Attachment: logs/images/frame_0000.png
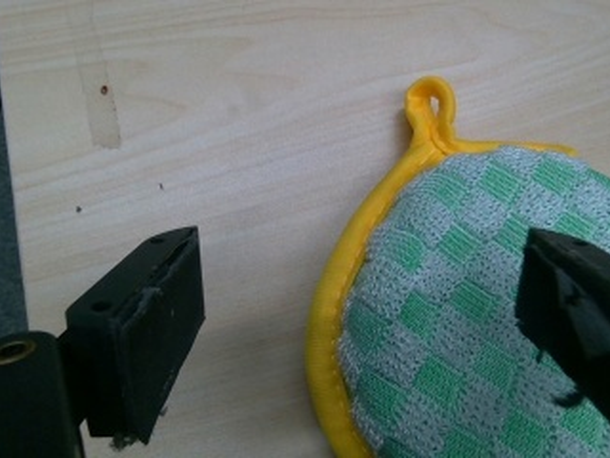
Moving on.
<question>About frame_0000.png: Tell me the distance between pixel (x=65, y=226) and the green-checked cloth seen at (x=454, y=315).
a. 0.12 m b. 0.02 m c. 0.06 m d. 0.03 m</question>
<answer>a</answer>
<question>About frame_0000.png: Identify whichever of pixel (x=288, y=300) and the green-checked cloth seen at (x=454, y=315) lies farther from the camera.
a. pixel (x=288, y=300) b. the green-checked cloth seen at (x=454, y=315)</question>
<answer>a</answer>
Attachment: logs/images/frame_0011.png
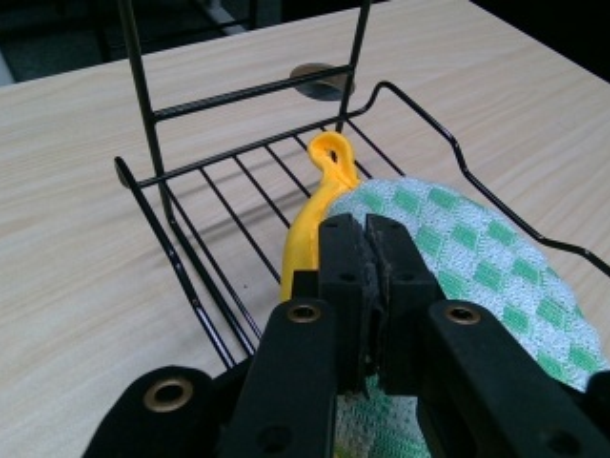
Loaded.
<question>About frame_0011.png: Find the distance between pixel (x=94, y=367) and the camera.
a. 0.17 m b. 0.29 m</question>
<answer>a</answer>
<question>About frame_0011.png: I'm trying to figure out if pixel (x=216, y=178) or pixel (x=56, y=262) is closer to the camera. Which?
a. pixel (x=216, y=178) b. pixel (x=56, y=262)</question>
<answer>b</answer>
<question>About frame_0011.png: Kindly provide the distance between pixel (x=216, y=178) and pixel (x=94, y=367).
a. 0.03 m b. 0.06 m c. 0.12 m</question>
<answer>c</answer>
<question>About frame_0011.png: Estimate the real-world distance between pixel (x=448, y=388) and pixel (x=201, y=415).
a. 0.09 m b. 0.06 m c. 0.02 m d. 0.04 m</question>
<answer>d</answer>
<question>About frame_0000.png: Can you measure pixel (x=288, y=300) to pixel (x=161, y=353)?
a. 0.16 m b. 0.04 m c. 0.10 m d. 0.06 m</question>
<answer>d</answer>
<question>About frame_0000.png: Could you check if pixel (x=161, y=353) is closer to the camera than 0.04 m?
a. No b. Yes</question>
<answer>a</answer>
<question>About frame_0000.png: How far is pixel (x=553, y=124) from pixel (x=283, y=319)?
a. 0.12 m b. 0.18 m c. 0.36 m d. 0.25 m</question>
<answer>a</answer>
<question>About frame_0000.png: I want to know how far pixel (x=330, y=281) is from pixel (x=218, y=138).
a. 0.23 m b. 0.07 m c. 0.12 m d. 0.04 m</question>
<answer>b</answer>
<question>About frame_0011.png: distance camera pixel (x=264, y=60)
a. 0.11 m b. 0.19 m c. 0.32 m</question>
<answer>c</answer>
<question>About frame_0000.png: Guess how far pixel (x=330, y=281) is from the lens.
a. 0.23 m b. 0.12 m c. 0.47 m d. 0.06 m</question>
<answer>b</answer>
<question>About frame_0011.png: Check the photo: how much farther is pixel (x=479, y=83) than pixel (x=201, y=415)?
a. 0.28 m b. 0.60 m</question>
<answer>a</answer>
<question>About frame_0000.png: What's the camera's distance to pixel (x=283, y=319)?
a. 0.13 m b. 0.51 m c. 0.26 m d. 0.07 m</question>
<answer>a</answer>
